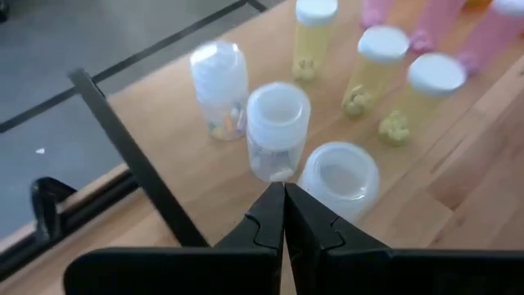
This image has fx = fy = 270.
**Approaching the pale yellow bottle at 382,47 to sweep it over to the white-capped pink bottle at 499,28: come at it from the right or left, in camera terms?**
Left.

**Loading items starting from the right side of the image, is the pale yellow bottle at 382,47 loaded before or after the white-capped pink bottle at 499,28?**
After.

